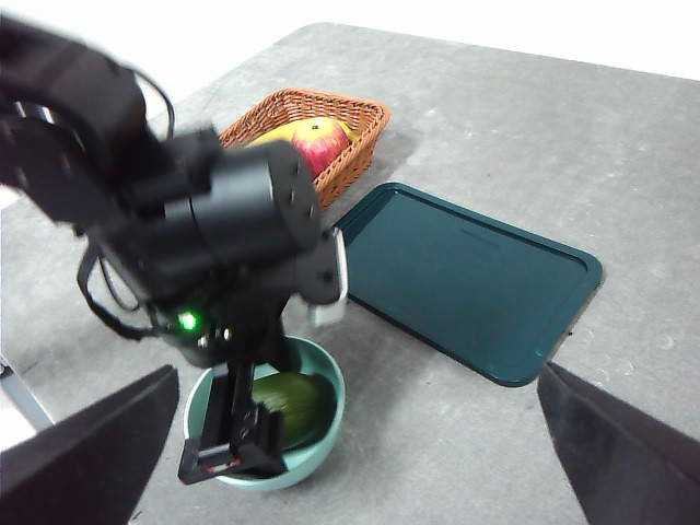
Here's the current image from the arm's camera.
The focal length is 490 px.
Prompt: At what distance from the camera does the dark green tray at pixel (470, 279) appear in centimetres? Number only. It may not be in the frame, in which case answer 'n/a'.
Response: 47.6

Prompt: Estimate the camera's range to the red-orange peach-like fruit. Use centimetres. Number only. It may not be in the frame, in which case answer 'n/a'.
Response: 56.9

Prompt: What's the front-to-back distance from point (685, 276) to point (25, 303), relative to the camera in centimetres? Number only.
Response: 13.4

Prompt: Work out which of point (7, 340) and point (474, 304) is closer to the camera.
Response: point (474, 304)

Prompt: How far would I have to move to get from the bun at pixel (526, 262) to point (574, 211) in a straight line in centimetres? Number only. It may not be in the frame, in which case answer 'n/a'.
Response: n/a

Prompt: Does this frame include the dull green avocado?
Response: yes

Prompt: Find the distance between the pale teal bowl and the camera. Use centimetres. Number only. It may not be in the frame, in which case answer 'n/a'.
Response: 38.0

